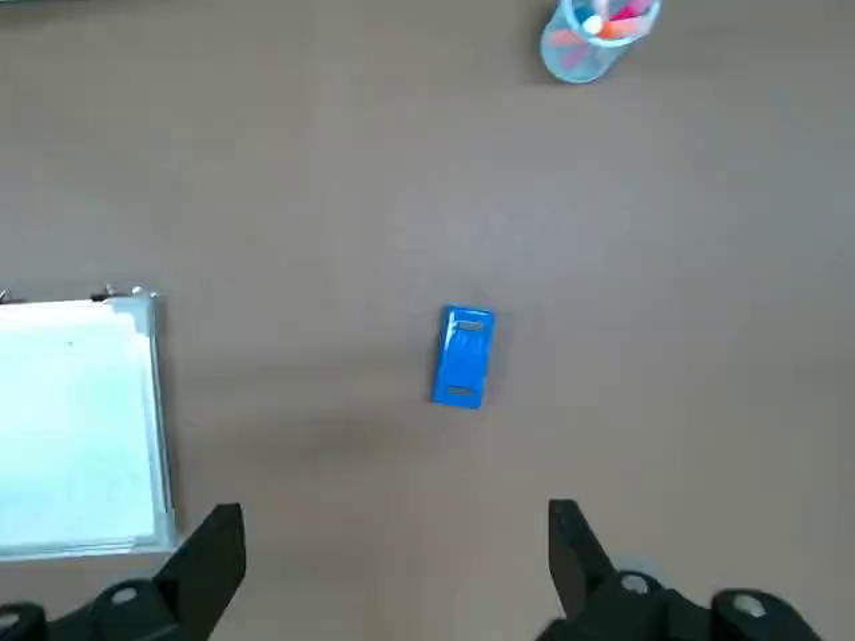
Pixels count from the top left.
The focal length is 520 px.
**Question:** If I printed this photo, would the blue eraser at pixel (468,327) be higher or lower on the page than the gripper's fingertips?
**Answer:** higher

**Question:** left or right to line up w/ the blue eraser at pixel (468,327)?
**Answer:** right

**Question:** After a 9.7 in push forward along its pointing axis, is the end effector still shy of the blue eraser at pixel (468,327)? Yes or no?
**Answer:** yes

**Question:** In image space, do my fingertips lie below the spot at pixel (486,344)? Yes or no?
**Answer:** yes

